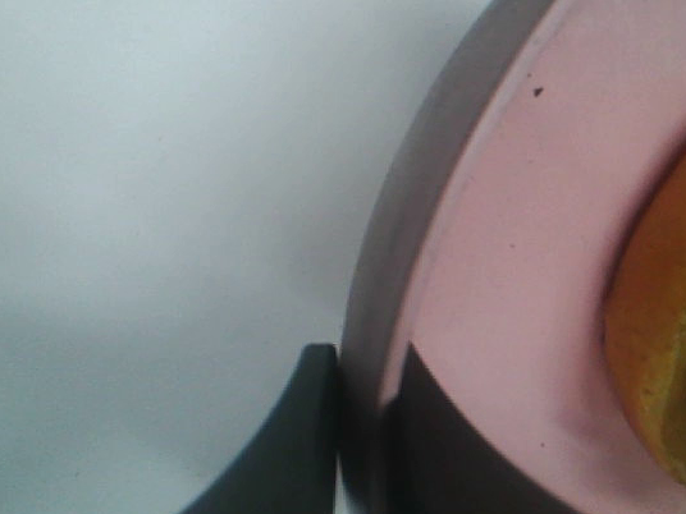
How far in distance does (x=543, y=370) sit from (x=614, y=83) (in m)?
0.064

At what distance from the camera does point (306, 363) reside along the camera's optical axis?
10.7cm

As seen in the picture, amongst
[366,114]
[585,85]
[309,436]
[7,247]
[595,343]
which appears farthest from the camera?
[366,114]

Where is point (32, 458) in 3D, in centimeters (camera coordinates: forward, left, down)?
(19.9, 9.4, 6.1)

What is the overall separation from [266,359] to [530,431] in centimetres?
10.9

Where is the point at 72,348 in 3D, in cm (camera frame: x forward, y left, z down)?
(19.3, 8.0, 2.7)

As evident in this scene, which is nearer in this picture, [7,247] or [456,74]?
[456,74]

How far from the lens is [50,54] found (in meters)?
0.165

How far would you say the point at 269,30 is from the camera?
19.3 cm

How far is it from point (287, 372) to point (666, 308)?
0.138m

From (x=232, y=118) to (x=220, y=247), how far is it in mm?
41

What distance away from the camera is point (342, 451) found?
0.103m

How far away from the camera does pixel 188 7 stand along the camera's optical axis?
7.04 inches

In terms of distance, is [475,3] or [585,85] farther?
[475,3]

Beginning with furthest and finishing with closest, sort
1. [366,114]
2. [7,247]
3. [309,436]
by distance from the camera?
[366,114]
[7,247]
[309,436]

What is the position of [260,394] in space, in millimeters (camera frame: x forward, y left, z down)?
(236, 30, 50)

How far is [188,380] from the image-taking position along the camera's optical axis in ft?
0.713

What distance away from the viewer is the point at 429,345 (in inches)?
4.93

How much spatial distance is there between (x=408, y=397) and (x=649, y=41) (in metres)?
0.086

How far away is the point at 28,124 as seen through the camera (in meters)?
0.168

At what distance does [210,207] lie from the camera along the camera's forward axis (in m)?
0.199
